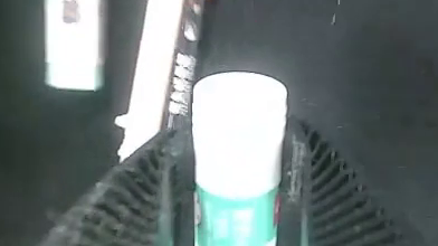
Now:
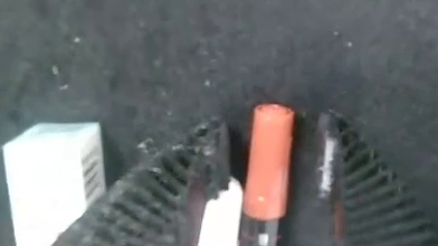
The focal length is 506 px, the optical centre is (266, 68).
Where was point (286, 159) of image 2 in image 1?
out of view
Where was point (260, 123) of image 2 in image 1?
out of view
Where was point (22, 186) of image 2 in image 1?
out of view
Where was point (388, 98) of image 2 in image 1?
out of view
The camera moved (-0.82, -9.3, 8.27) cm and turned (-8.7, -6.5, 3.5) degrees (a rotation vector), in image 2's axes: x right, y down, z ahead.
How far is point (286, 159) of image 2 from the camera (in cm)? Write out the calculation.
Same point in image 1: out of view, so can't triangulate
Depth ≈ 11.5 cm
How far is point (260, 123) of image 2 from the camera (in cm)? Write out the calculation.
Same point in image 1: out of view, so can't triangulate
Depth ≈ 11.3 cm
